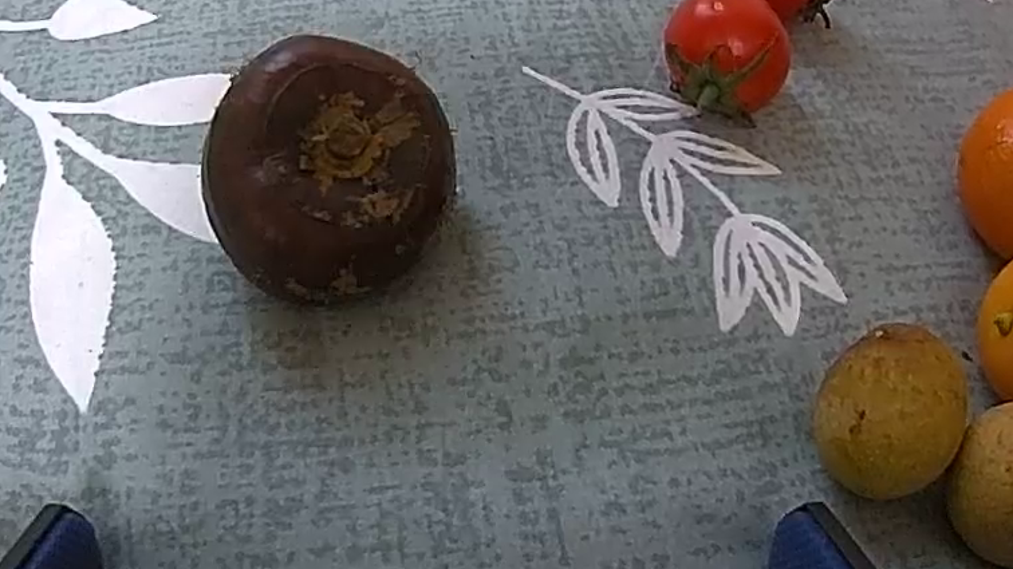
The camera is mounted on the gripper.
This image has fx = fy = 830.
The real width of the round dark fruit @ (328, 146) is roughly 3.9 cm.
